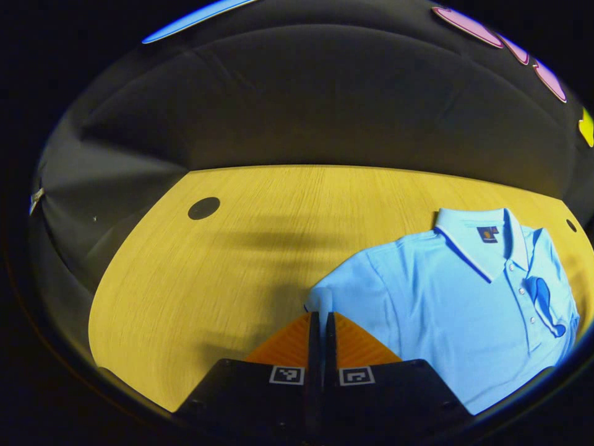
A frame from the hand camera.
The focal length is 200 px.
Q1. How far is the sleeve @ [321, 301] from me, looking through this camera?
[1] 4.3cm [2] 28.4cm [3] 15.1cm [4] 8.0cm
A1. [3]

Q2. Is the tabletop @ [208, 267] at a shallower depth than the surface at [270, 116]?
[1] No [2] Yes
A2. [2]

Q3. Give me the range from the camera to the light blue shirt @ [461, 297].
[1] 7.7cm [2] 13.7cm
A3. [2]

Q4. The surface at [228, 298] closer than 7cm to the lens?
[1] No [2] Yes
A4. [1]

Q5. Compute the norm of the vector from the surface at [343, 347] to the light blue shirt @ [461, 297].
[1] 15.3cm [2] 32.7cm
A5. [1]

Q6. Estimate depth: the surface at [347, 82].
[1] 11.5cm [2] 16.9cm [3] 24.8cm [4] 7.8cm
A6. [2]

